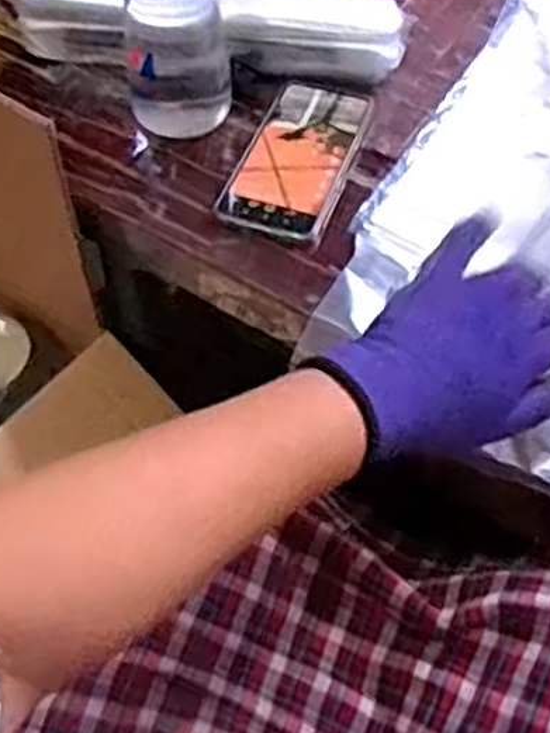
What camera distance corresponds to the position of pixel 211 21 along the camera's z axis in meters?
0.677

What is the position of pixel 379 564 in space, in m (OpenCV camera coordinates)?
(0.067, 0.125, 0.589)

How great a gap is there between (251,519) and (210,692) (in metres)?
0.191

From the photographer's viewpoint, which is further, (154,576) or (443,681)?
(443,681)

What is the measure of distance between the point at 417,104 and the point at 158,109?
0.714 ft

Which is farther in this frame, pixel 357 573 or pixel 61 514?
pixel 357 573

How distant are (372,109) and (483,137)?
93mm

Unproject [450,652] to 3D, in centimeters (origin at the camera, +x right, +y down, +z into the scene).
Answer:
(10.8, 17.3, 57.0)

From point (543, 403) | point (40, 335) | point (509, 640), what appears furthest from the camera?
point (40, 335)

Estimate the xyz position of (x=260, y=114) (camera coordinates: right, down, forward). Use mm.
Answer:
(-12, -204, 722)

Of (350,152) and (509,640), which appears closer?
(509,640)

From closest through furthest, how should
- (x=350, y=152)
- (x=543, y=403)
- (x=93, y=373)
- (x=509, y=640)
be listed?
(x=543, y=403) < (x=509, y=640) < (x=350, y=152) < (x=93, y=373)

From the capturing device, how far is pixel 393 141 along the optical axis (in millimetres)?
715

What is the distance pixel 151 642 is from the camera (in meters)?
0.560

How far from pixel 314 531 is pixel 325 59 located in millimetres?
386

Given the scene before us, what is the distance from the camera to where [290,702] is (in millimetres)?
568

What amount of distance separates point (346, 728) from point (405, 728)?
0.037m

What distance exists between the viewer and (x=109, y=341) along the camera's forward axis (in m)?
0.772

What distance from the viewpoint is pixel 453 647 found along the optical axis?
570 millimetres

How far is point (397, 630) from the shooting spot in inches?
23.27

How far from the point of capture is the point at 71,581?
0.363 m

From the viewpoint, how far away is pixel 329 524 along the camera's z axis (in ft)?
1.979

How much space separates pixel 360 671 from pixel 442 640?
0.055 m
